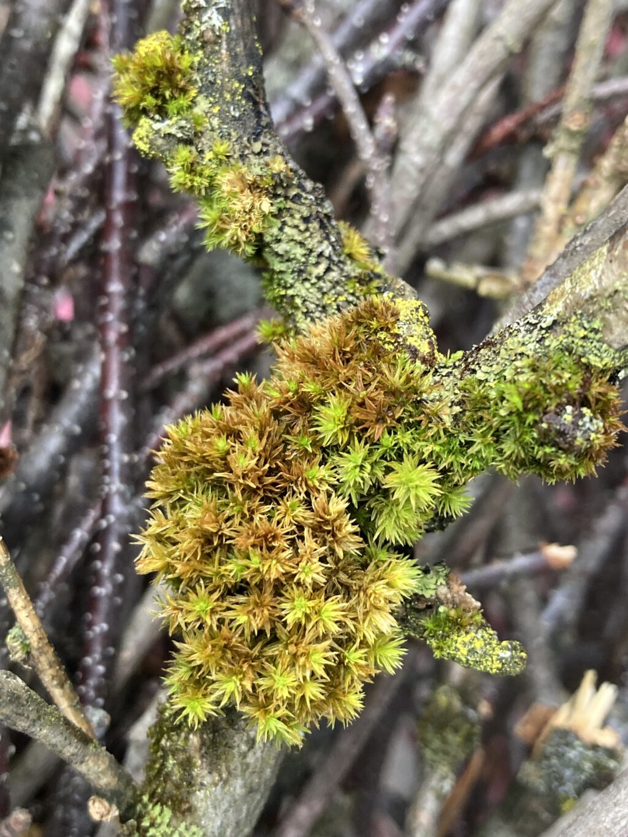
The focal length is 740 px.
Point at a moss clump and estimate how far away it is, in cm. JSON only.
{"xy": [292, 531], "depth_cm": 7.6}
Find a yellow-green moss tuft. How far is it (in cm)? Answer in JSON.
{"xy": [154, 78], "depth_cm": 8.5}
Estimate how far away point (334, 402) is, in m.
0.076
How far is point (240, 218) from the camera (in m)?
0.083
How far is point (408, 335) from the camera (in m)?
0.081
